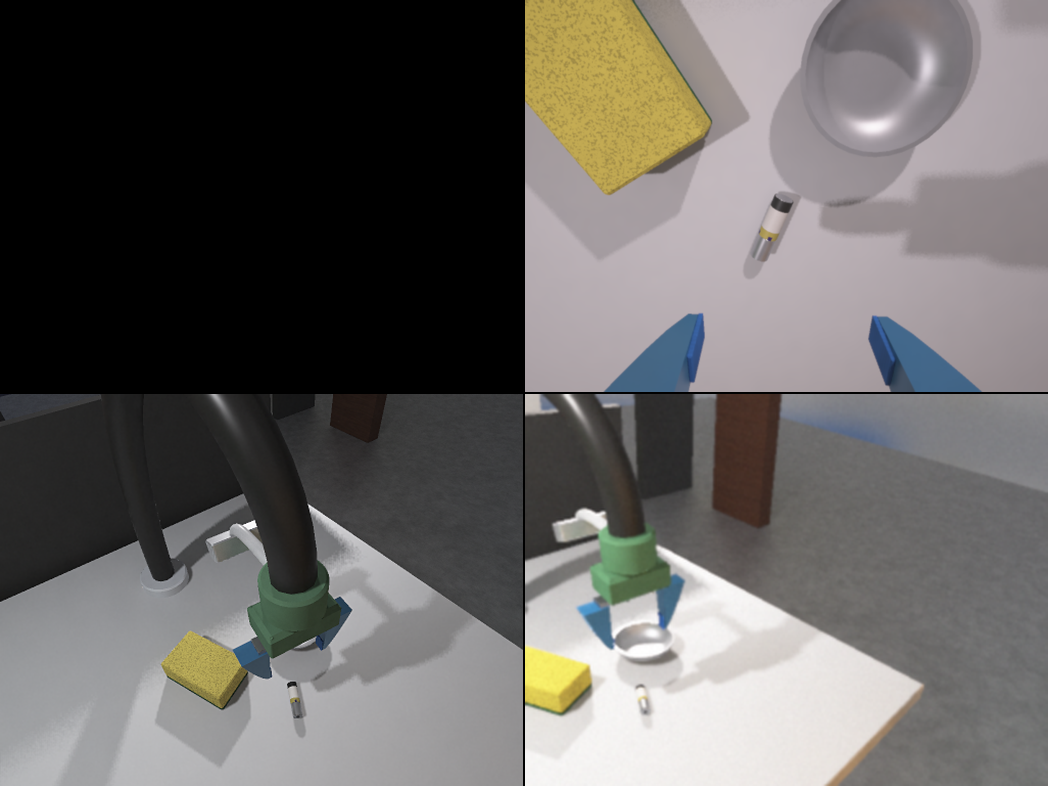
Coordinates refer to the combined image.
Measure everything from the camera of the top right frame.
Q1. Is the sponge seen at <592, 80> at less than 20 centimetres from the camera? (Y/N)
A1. Y.

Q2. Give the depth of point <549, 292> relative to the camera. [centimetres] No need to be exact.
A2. 24

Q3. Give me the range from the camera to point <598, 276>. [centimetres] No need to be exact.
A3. 24

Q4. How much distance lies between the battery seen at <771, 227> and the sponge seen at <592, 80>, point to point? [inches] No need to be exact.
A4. 5

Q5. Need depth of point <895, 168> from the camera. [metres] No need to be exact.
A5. 0.23

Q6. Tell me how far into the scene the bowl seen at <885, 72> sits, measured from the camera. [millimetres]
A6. 205

